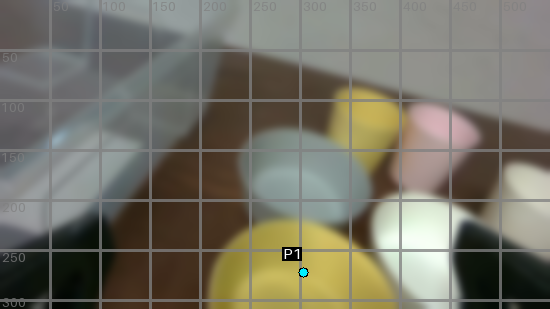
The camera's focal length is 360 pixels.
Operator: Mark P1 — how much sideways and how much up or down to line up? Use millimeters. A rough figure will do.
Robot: right by 19 / down by 150
